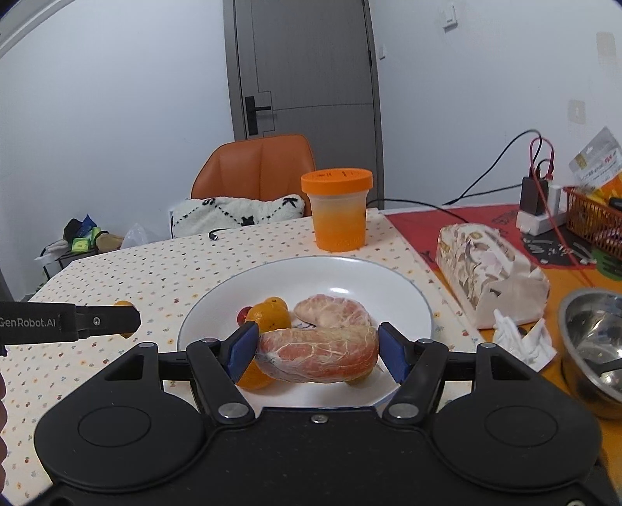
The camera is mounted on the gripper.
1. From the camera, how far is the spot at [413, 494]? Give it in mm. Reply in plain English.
The range from the camera to the spot at [413, 494] is 33mm.
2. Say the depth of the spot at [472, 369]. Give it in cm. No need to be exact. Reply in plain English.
The distance from the camera to the spot at [472, 369] is 8cm.
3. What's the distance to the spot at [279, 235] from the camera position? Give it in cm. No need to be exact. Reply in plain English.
The camera sees the spot at [279, 235] at a depth of 50cm.
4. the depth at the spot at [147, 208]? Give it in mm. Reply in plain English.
The spot at [147, 208] sits 1628mm from the camera.
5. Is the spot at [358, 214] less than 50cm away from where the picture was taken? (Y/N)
Y
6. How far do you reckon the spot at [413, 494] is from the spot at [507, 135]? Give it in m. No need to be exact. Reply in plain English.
Measured point to point, the spot at [413, 494] and the spot at [507, 135] are 0.95m apart.
